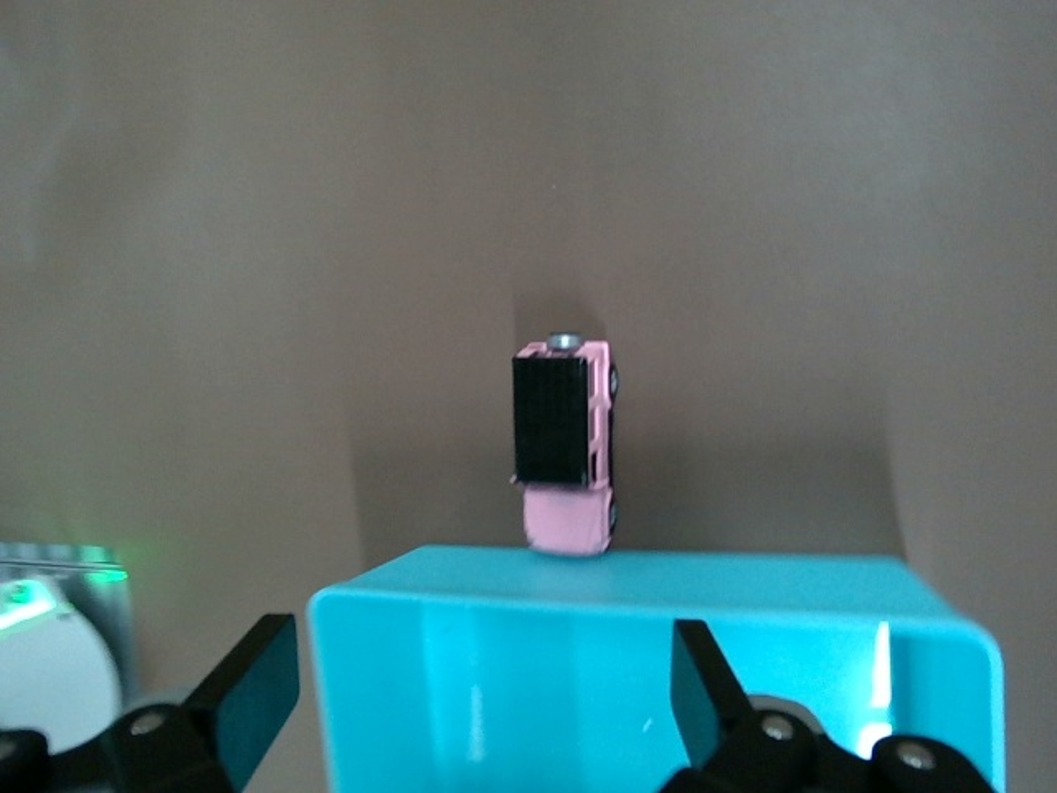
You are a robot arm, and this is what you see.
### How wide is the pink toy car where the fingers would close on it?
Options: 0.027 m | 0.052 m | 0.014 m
0.052 m

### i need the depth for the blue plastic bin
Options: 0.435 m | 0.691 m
0.435 m

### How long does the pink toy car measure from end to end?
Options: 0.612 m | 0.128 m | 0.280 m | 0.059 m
0.128 m

